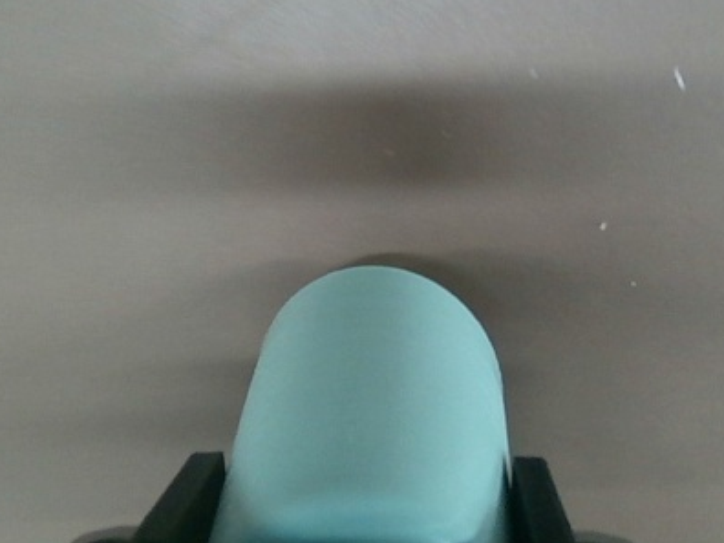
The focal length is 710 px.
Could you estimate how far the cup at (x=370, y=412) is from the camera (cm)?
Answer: About 13.7 cm from the camera.
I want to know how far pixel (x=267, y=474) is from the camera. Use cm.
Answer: Looks like 13.0 cm.
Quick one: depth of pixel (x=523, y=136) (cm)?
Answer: Estimated at 19.3 cm.
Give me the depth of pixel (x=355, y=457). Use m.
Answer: That's 0.127 m.
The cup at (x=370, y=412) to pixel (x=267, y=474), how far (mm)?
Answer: About 22 mm, straight-line.
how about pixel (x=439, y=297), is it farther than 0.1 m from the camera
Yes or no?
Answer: yes
